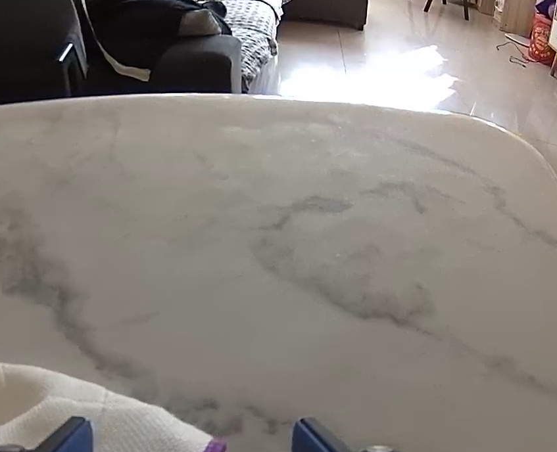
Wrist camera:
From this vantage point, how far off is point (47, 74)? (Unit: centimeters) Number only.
87.0
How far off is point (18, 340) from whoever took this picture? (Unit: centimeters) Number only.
22.0
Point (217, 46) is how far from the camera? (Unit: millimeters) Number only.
1128
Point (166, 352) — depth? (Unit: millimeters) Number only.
221
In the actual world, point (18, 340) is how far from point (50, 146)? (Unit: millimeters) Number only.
201
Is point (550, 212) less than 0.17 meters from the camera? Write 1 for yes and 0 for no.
0
